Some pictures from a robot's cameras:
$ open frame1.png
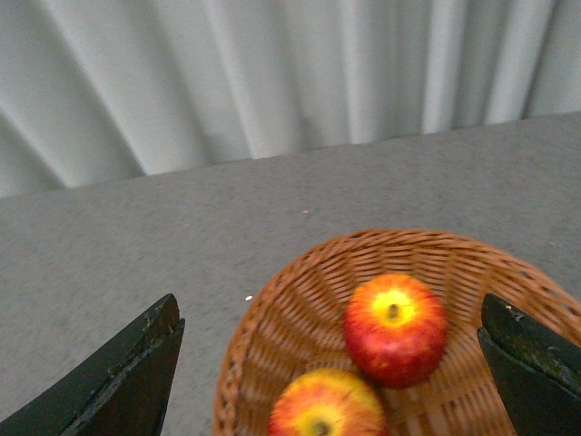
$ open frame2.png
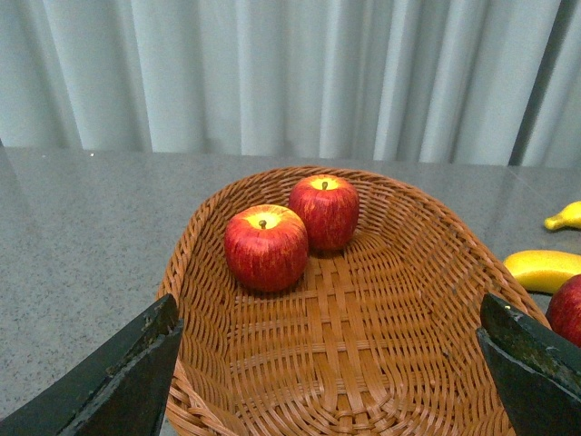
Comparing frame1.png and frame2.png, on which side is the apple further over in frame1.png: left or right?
right
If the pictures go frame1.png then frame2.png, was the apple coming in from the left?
no
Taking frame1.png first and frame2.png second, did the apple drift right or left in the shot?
left
